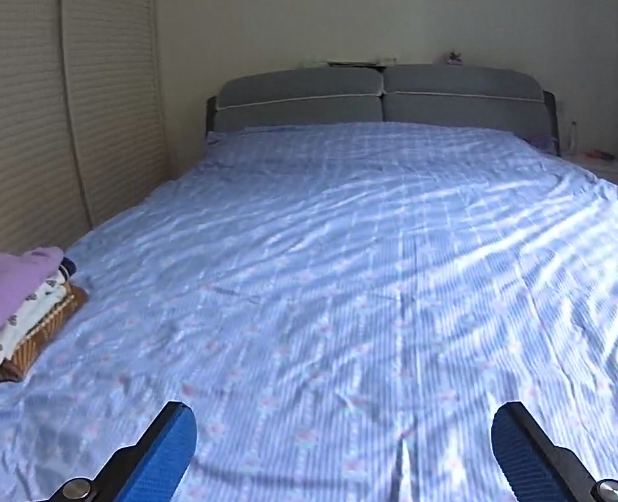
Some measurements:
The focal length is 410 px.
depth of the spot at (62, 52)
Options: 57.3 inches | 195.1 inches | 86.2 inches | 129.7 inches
57.3 inches
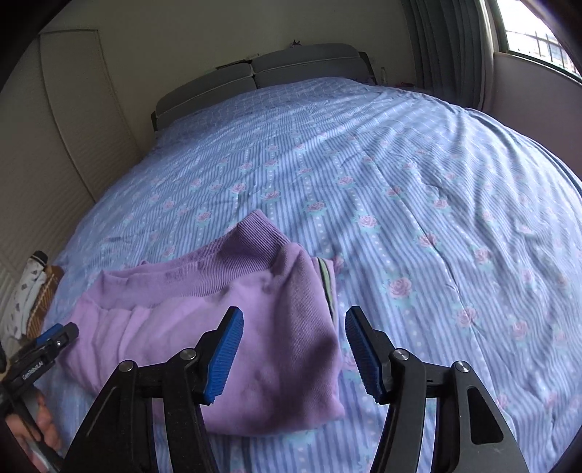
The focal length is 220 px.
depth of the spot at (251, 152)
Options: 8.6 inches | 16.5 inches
16.5 inches
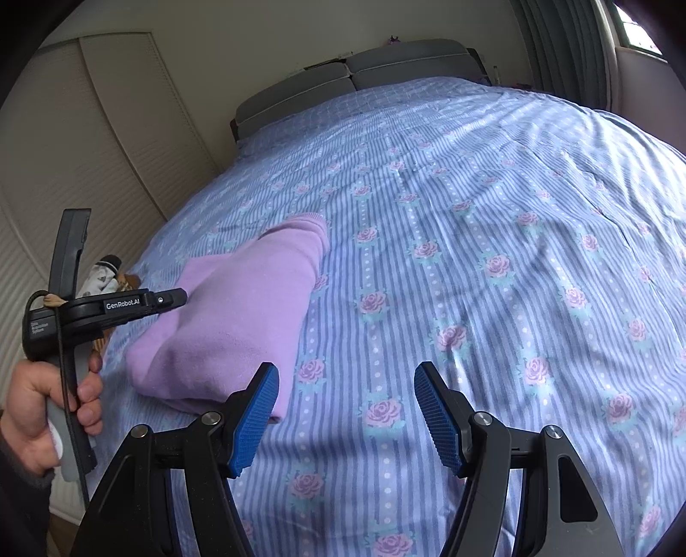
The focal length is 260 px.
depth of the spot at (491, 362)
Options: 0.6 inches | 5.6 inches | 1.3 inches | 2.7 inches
5.6 inches
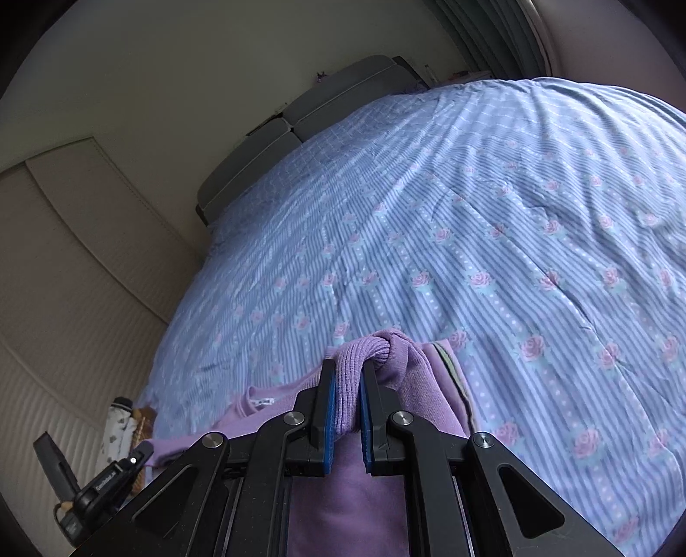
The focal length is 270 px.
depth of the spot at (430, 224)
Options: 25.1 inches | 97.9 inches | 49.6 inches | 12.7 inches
12.7 inches
